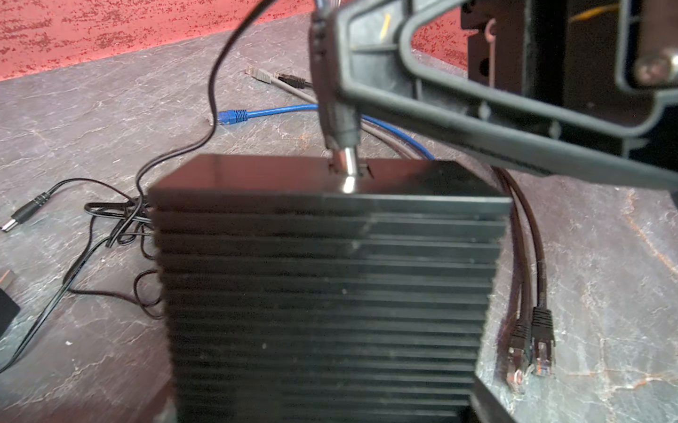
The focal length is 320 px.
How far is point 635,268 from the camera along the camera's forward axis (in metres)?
0.303

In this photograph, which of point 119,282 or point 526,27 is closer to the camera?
point 526,27

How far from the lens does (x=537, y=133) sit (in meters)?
0.070

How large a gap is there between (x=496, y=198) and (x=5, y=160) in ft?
1.275

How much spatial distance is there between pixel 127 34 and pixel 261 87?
0.748ft

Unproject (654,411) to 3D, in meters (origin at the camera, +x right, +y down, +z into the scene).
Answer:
(0.196, 0.115, 0.223)

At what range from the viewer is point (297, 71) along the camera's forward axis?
459 mm

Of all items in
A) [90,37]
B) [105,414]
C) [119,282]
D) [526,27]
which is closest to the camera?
[526,27]

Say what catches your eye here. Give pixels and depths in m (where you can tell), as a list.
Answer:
- barrel plug [339, 121]: 0.063 m
- black ribbed switch [323, 296]
- port [365, 170]

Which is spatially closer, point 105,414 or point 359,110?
point 359,110

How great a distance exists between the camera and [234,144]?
32.8 centimetres

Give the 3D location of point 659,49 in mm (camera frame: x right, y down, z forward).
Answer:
(65, -31, 67)

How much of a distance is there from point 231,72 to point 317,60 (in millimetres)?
427

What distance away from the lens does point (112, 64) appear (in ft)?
1.286

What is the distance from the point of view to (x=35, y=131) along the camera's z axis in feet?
0.955

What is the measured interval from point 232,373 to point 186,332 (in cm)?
1.3

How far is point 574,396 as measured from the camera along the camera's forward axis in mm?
219

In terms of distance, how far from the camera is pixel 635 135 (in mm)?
68
